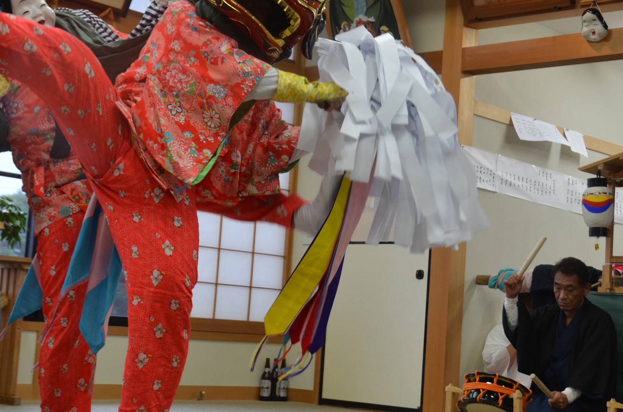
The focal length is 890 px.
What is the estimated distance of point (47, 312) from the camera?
101 inches

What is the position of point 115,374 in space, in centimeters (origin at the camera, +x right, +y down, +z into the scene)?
(-108, 93, 497)

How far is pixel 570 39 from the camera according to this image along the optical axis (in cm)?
493

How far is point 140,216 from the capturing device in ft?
7.04

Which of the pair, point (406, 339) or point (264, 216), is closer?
point (264, 216)

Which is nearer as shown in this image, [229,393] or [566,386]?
[566,386]

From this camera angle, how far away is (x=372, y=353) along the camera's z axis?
18.0 ft

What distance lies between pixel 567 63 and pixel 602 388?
1986 millimetres

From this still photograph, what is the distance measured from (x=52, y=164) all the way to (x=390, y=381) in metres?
3.22

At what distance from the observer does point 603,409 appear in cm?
411

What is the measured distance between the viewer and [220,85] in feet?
7.05

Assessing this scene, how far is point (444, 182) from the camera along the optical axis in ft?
7.43

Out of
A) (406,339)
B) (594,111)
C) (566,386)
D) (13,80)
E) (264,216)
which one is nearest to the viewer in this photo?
(13,80)

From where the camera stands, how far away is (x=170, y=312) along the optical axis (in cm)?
211

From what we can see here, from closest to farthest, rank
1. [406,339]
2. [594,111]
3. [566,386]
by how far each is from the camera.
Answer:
1. [566,386]
2. [406,339]
3. [594,111]

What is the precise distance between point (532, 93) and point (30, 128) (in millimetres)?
4289

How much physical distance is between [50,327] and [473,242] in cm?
357

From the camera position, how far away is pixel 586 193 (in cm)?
483

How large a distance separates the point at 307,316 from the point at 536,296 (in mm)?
2934

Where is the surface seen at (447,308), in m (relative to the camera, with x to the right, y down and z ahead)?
(0.79, 0.60, 5.17)

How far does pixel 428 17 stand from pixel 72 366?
3759 mm

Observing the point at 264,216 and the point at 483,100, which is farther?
the point at 483,100

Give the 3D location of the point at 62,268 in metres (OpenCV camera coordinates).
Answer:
(-0.71, 0.18, 2.55)
